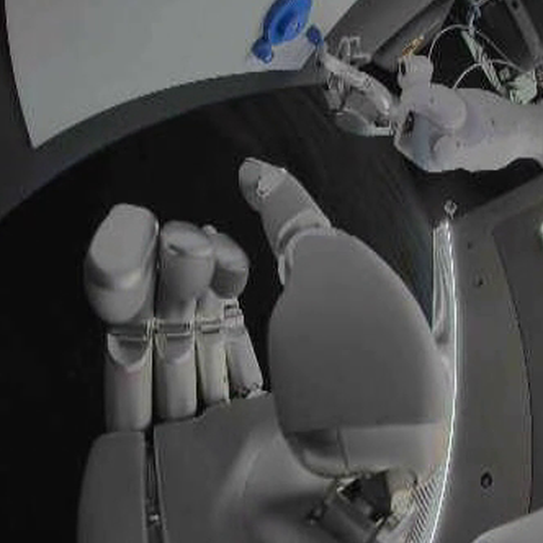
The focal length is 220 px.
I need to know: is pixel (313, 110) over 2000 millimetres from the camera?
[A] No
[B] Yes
[A] No
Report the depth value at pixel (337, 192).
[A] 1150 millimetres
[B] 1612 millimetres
[A] 1150 millimetres
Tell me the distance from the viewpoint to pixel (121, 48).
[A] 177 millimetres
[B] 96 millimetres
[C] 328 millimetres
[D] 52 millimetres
[B] 96 millimetres
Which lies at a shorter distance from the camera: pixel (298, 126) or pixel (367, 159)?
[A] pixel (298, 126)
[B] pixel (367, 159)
[A] pixel (298, 126)
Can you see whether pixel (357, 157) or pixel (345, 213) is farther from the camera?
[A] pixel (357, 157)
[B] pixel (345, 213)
[A] pixel (357, 157)
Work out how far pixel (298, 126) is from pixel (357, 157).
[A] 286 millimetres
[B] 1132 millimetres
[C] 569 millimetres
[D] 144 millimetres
[C] 569 millimetres
